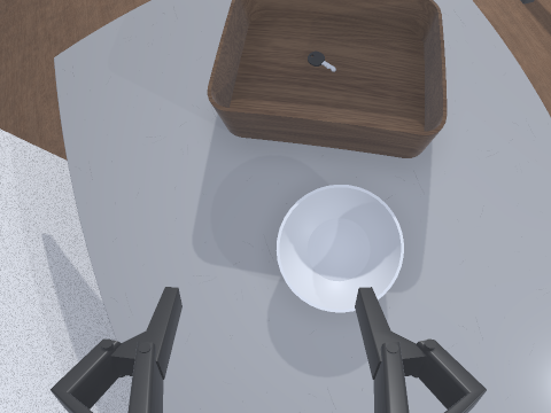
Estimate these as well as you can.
camera range to the bin at (x=363, y=86):
40.5 centimeters
pixel (x=150, y=232) to the bowl at (x=339, y=247) straight line:
22.0 centimeters
the key at (x=319, y=60) to the bin at (x=363, y=86) dist:
6.4 centimeters
pixel (x=258, y=366) camera range:
36.7 centimeters
